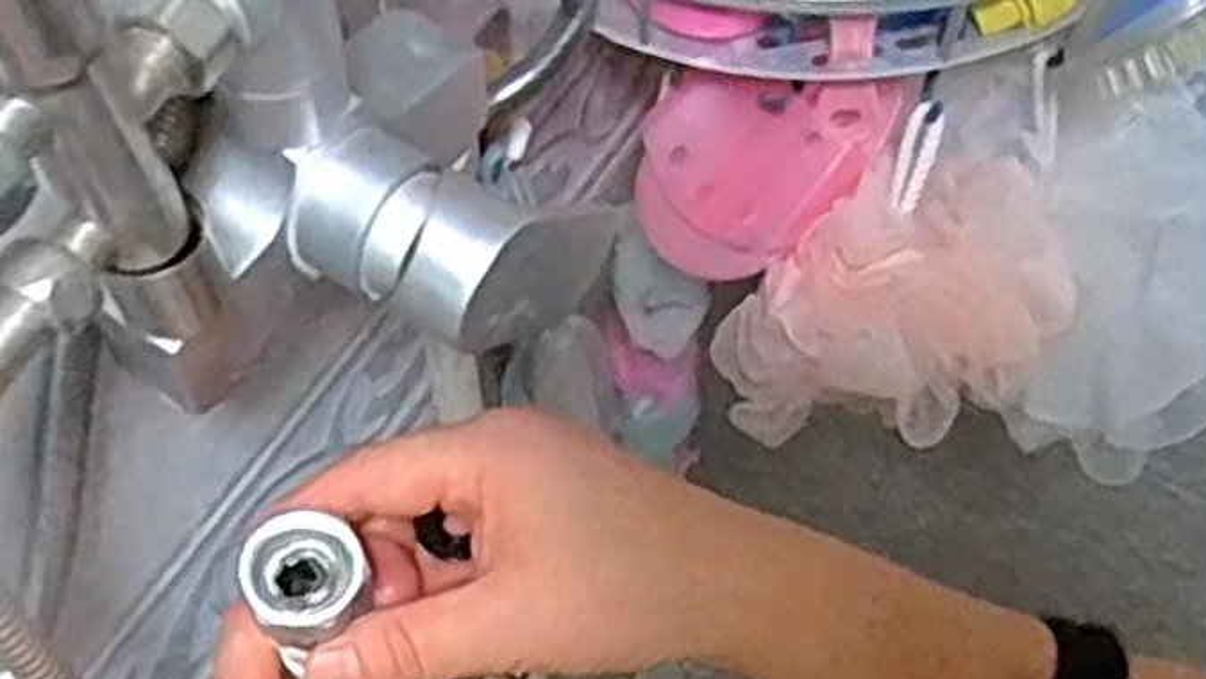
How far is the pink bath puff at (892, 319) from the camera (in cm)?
61.6
